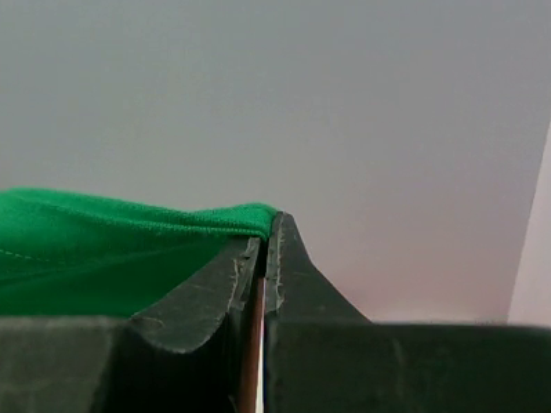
Prompt: Is the surface at column 294, row 252 out past 200 mm from the camera? Reply YES or NO.
Response: NO

Prompt: For this image, is the camera closer to the surface at column 426, row 149 or not, when compared with the surface at column 489, row 15? Reply YES or NO.
Response: NO

Prompt: The surface at column 213, row 308 from the surface at column 294, row 252, distance, in millimetres?
Response: Approx. 32 mm

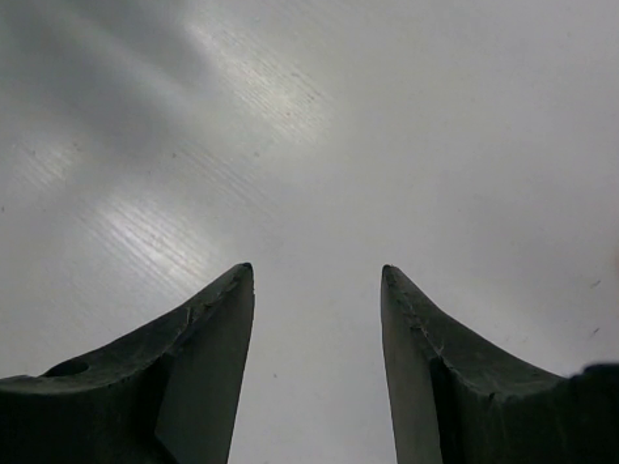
Prompt: Is the surface at column 284, row 281 out past 200 mm from the camera? Reply YES or NO.
Response: YES

Prompt: For this image, is the camera closer to the surface at column 516, row 281 or not, when compared with the surface at column 242, row 289? Reply YES or NO.
Response: NO

Prompt: The surface at column 242, row 289 from the surface at column 170, row 386, distance, in millimetres?
Response: Approx. 56 mm

